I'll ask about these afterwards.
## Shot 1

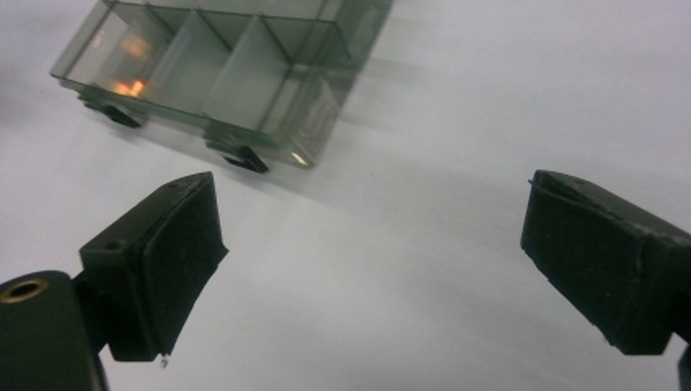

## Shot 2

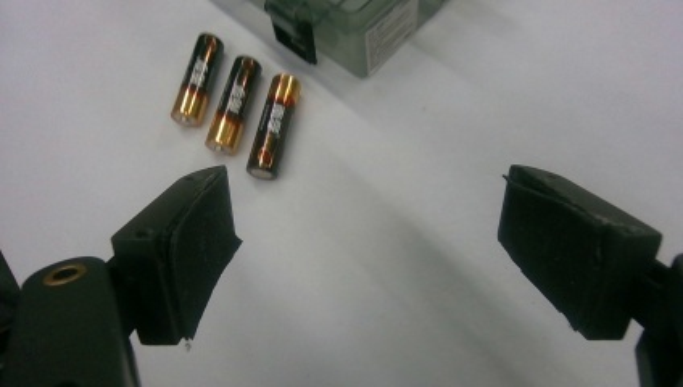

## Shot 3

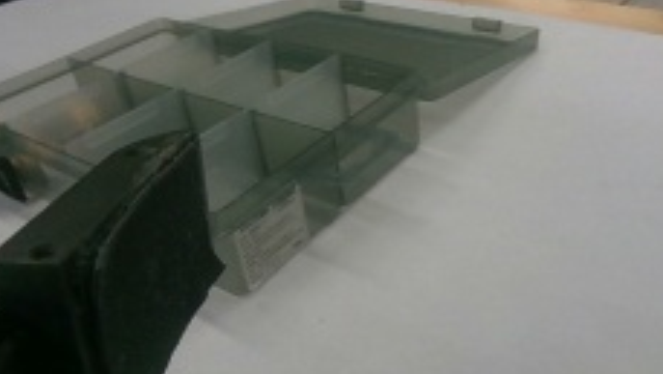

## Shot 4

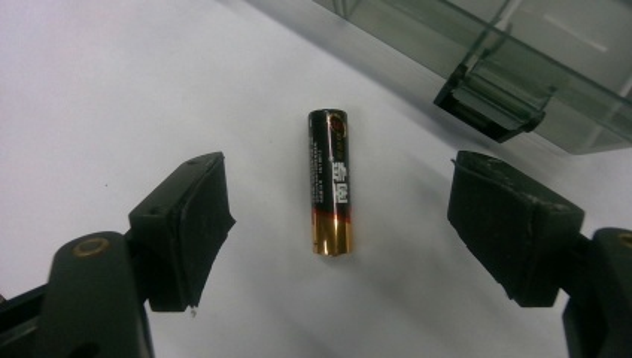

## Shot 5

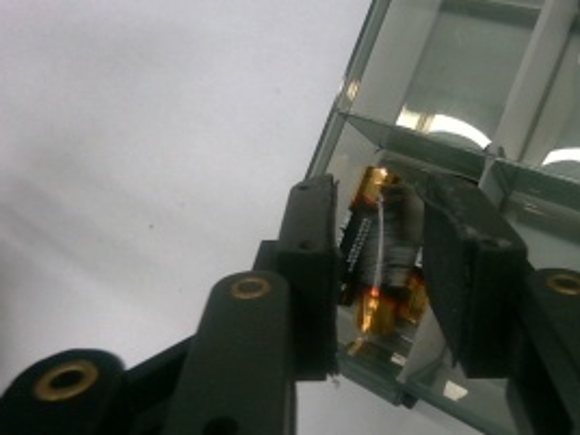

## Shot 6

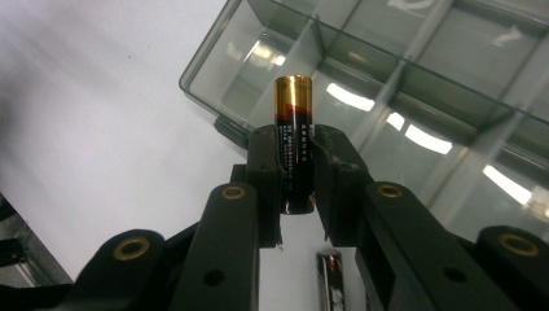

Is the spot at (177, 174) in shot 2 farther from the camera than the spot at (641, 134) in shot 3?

No

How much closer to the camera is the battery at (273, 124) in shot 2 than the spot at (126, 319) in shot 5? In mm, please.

71 mm

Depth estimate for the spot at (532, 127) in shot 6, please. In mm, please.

About 110 mm

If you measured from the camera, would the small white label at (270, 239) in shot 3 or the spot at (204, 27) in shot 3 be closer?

The small white label at (270, 239) in shot 3

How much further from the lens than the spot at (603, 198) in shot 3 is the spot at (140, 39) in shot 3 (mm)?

About 138 mm

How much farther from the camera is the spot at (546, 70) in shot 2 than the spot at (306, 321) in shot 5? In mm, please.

81 mm

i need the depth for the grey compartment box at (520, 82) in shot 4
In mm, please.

About 80 mm

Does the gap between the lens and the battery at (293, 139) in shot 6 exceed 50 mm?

Yes

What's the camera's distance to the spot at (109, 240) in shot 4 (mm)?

About 68 mm

